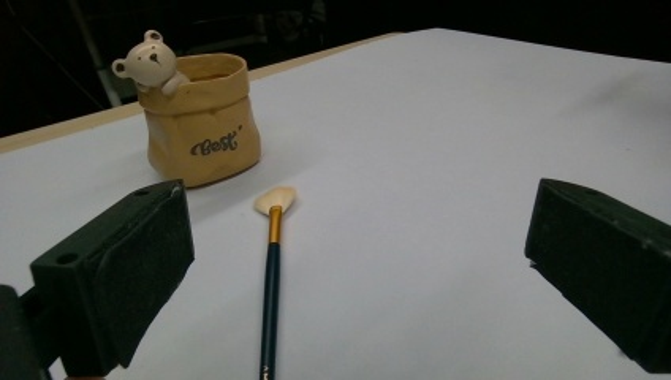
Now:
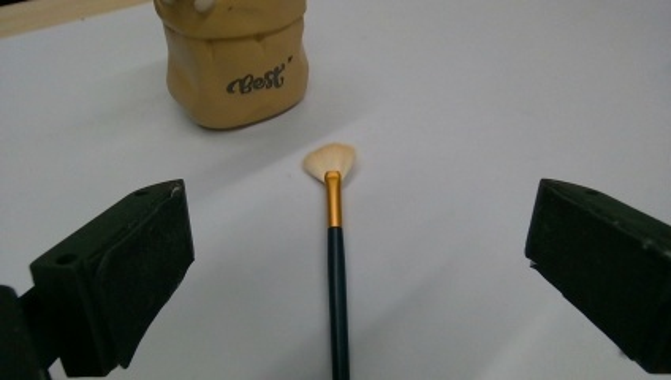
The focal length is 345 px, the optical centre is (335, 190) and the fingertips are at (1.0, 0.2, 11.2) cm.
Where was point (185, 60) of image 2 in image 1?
[159, 134]
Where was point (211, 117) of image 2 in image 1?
[180, 177]
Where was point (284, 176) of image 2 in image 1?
[238, 215]
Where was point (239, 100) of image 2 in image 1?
[201, 160]
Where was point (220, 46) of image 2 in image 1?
[183, 119]
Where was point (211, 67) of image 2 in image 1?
[177, 135]
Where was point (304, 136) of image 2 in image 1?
[257, 187]
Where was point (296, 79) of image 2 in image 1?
[248, 144]
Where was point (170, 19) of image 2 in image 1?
[147, 105]
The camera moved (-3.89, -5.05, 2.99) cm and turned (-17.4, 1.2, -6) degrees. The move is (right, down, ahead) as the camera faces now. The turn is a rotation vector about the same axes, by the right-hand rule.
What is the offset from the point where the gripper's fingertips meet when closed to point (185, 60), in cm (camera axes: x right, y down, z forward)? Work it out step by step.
Same point in image 1: (159, 134)
Lens distortion: small
With the camera's turn undone = (159, 134) rotated by (17.4, -1.2, 6) degrees = (143, -6)
Parallax in y = -6 - 60 = -66 px
Pixels from centre = -6 - 190 = -196 px
Depth = (focal length * move down - pixels from centre * move ahead) / parallax = (345 * (-5.05) - (-196) * 2.99) / (-66) = (-1742.25 - (-586.04)) / (-66) = -1156.21 / (-66) = 17.5 cm
Right of the camera = (x - centre x) * depth / focal length = (185 - 335) * 17.5 / 345 = -7.6 cm
Down from the camera = (y - centre y) * depth / focal length = (60 - 190) * 17.5 / 345 = -6.6 cm
Offset = (right, down, depth) - fingertips = (-7.6, -6.6, 17.5) - (1.0, 0.2, 11.2) = (-8.6, -6.8, 6.3) cm
Between the fingers? no
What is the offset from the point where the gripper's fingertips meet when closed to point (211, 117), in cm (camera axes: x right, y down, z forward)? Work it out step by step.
Same point in image 1: (180, 177)
Lens distortion: small
With the camera's turn undone = (180, 177) rotated by (17.4, -1.2, 6) degrees = (168, 48)
Parallax in y = 48 - 117 = -69 px
Pixels from centre = 48 - 190 = -142 px
Depth = (focal length * move down - pixels from centre * move ahead) / parallax = (345 * (-5.05) - (-142) * 2.99) / (-69) = (-1742.25 - (-424.58)) / (-69) = -1317.67 / (-69) = 19.1 cm
Right of the camera = (x - centre x) * depth / focal length = (211 - 335) * 19.1 / 345 = -6.9 cm
Down from the camera = (y - centre y) * depth / focal length = (117 - 190) * 19.1 / 345 = -4.0 cm
Offset = (right, down, depth) - fingertips = (-6.9, -4.0, 19.1) - (1.0, 0.2, 11.2) = (-7.9, -4.2, 7.9) cm
Between the fingers? no
